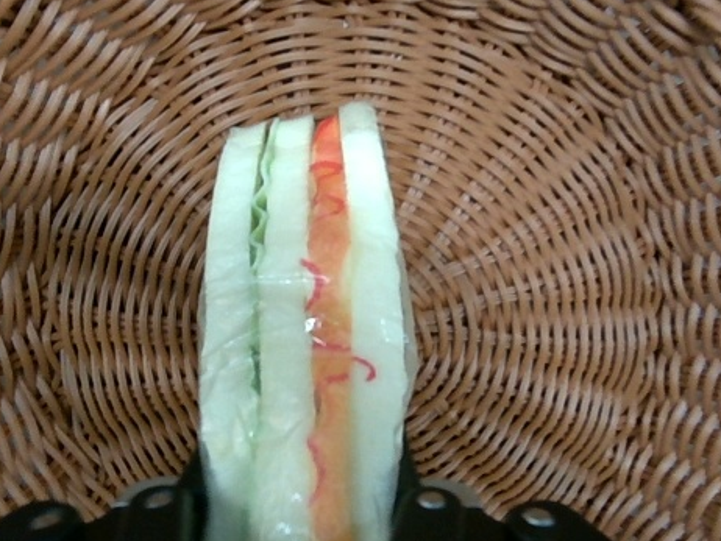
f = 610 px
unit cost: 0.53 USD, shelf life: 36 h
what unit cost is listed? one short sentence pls The listed unit cost is 0.53 USD.
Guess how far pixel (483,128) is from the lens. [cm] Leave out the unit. 20.3
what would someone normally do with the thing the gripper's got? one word Eat
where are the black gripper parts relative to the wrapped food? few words on either side of it
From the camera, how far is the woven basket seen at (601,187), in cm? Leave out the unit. 20.7
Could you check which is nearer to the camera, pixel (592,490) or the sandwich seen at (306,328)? sandwich seen at (306,328)
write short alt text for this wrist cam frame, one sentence A plastic-wrapped sandwich between gripper fingers in front of brown wicker.
